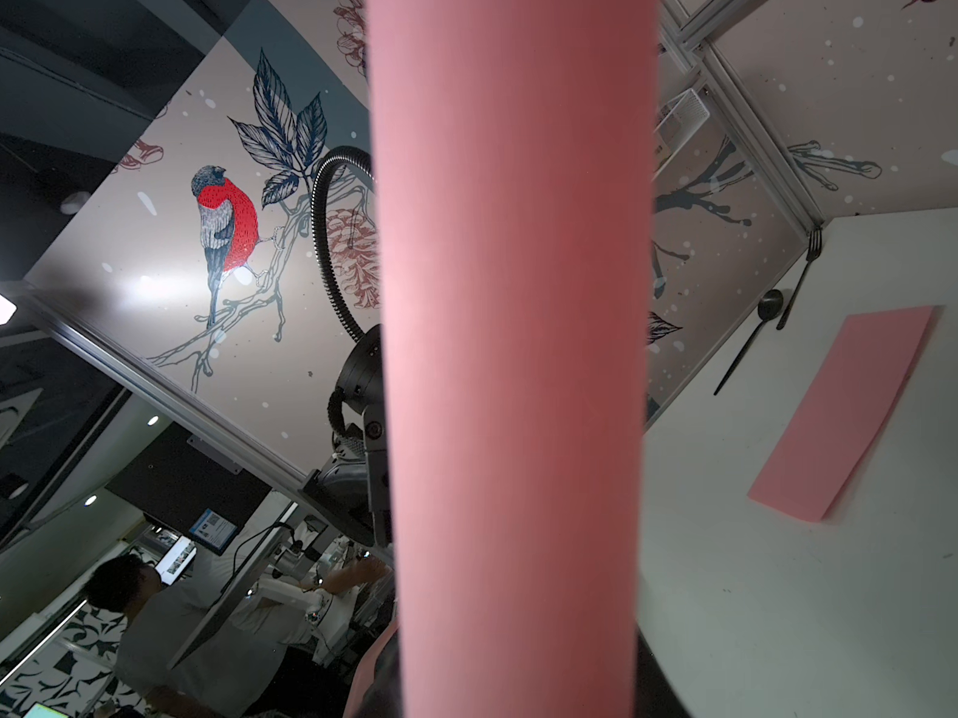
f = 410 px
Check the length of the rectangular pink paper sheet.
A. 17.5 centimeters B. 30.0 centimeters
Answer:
B. 30.0 centimeters
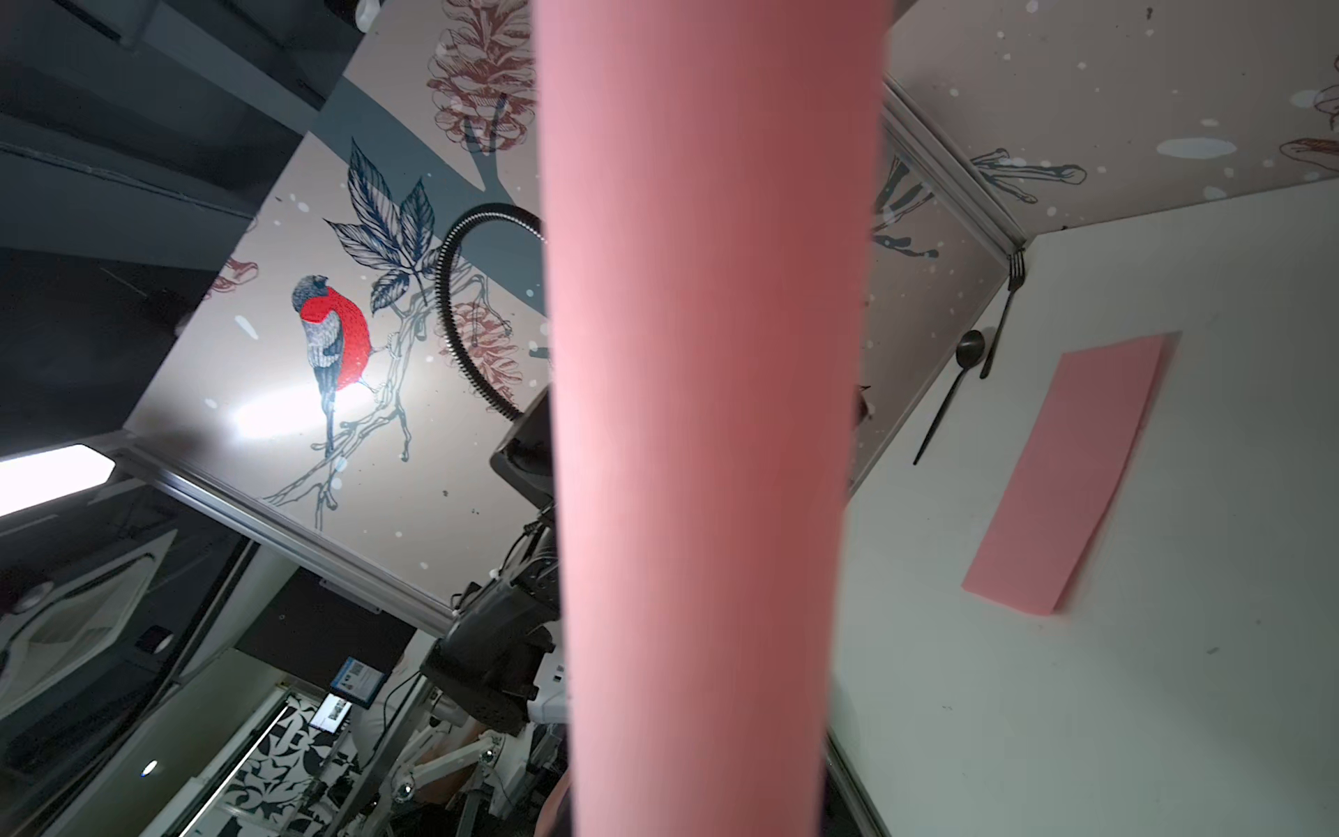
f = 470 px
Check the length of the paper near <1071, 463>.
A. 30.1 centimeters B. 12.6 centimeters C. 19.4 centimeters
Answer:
A. 30.1 centimeters
